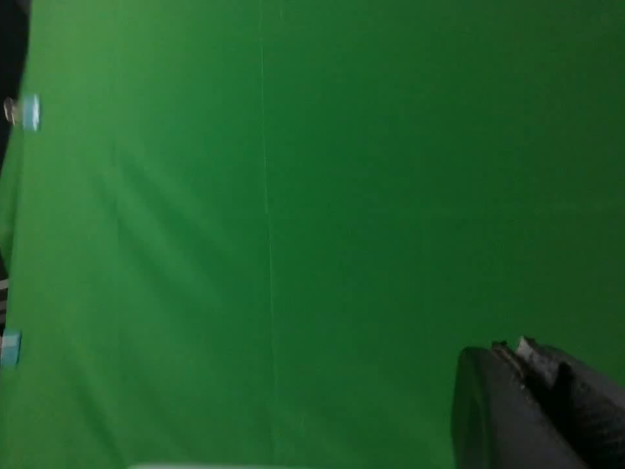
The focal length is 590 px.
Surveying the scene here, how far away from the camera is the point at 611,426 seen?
0.296 feet

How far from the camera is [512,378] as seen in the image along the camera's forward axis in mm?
101

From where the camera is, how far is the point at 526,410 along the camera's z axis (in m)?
0.093

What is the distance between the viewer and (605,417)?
0.092 m

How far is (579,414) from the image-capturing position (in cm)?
9.4

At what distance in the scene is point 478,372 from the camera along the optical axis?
0.108 metres

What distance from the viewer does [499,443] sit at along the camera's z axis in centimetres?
9.0

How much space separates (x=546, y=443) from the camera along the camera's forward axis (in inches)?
3.39

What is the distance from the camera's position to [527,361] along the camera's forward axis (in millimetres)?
109
